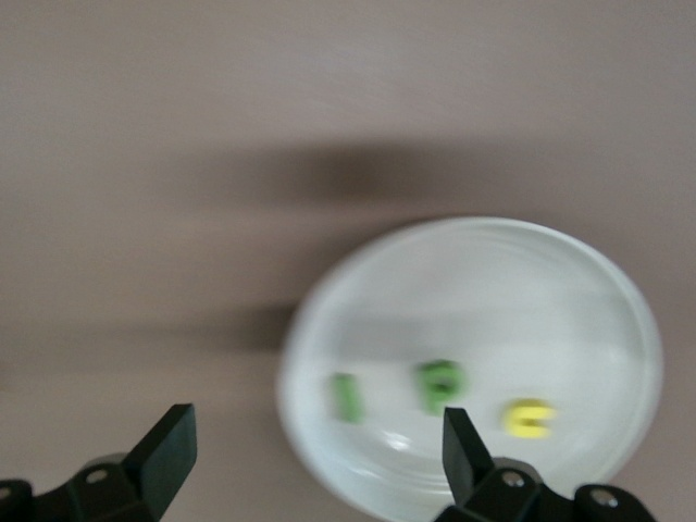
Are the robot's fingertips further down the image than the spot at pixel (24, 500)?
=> no
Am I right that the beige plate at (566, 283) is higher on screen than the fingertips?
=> yes
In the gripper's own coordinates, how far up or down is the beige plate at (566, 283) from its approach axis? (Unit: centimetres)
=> up: 4.2 centimetres
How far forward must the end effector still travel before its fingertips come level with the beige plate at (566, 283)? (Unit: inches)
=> 2.4 inches
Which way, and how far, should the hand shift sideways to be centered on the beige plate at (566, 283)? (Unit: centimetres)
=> right: 12.5 centimetres
